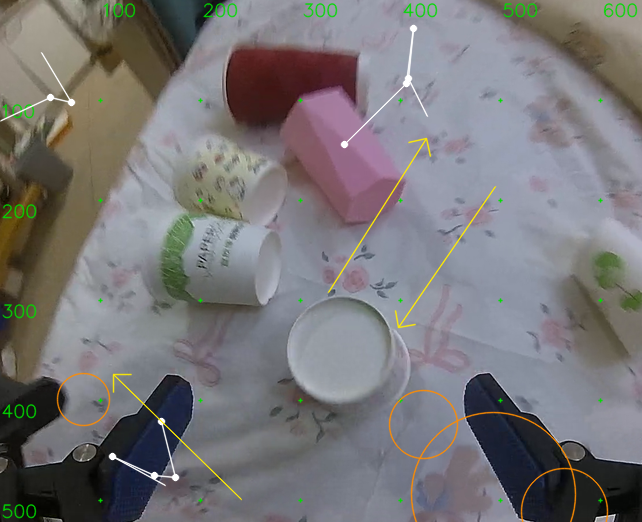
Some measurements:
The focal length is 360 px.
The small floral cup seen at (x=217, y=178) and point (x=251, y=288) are 0.089 meters apart.
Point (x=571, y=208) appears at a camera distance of 0.233 meters.
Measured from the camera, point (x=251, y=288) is 0.215 meters away.
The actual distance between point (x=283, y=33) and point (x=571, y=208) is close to 0.396 meters.
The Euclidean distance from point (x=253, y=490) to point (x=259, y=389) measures 0.072 meters.
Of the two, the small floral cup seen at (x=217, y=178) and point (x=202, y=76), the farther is point (x=202, y=76).
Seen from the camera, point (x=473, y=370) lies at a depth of 0.204 meters.
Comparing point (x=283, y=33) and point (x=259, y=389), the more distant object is point (x=283, y=33).
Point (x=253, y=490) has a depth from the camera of 0.196 meters.
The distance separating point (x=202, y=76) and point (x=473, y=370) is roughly 0.426 meters.
